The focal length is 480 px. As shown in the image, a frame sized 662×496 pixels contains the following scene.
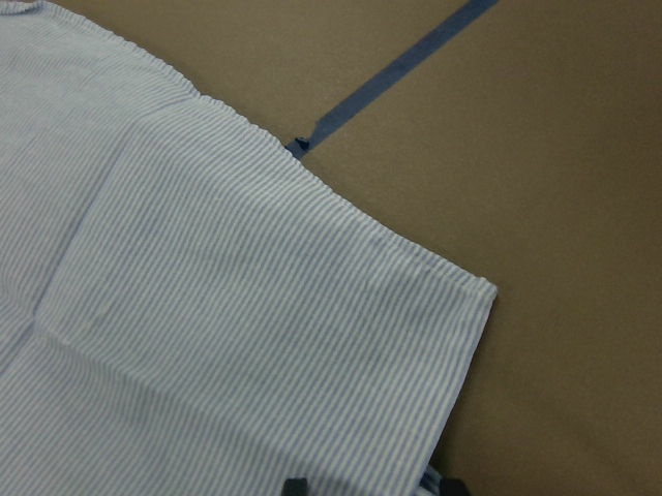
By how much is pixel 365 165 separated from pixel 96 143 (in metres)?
0.121

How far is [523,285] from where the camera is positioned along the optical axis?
0.558 ft

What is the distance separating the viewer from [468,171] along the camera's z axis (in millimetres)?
191

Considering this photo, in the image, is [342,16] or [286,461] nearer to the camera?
[286,461]

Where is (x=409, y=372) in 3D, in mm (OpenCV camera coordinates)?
(27, 44, 166)

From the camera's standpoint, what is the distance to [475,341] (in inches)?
6.53

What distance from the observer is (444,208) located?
18.7cm

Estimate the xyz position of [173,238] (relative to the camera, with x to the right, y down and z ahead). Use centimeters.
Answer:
(-6.4, -0.3, 19.3)

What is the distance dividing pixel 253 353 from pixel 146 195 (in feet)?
0.267

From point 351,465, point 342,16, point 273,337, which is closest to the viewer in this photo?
point 351,465

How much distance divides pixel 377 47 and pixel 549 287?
0.132m

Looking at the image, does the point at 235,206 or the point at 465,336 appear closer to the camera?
the point at 465,336

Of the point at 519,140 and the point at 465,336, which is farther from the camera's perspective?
the point at 519,140

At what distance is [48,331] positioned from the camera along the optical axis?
0.633 ft

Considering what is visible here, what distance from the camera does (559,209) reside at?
0.178 meters

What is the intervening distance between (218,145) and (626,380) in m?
0.175

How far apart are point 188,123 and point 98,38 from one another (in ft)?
0.301

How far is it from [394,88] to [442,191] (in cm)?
5.5

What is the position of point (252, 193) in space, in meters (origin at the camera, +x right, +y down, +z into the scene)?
(-0.032, -0.021, 0.193)

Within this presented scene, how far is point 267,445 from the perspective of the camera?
0.161 metres

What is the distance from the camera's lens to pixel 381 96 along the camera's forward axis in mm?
211

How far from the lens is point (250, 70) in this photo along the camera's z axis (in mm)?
232

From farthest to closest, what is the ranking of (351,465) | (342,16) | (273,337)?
(342,16)
(273,337)
(351,465)
